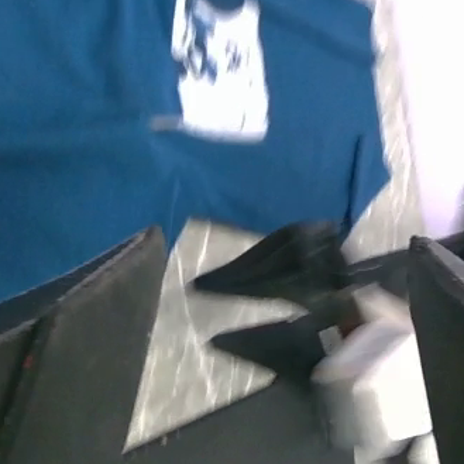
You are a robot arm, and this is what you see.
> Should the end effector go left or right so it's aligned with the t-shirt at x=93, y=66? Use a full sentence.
Relative to the gripper, the t-shirt at x=93, y=66 is on the left.
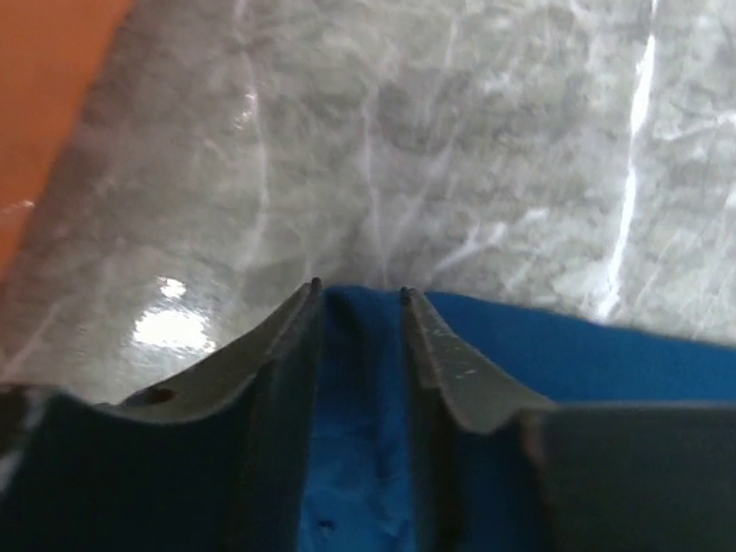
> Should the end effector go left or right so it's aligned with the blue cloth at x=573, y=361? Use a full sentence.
Relative to the gripper, the blue cloth at x=573, y=361 is on the right.
